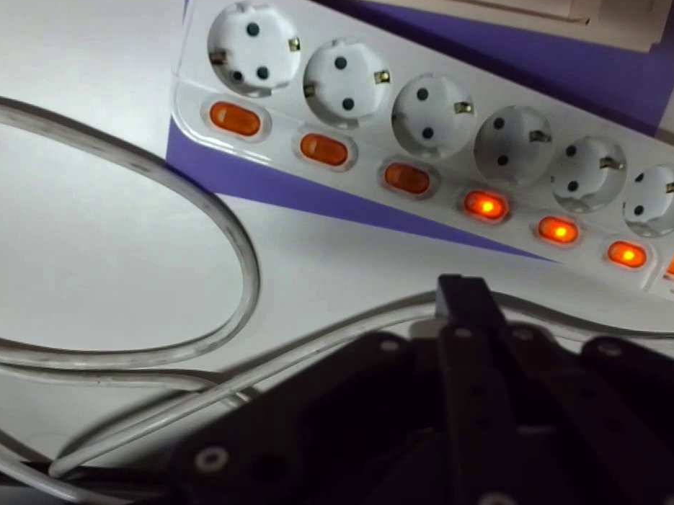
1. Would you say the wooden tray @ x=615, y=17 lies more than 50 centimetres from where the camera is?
No
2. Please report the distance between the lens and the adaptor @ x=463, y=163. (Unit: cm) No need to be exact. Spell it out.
Twenty-five centimetres
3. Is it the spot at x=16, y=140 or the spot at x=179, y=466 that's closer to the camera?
The spot at x=179, y=466
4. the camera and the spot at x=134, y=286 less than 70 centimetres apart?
Yes
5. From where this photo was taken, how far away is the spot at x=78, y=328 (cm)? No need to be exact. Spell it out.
Thirty-one centimetres
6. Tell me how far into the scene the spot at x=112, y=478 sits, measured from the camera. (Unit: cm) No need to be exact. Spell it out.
Thirty-five centimetres
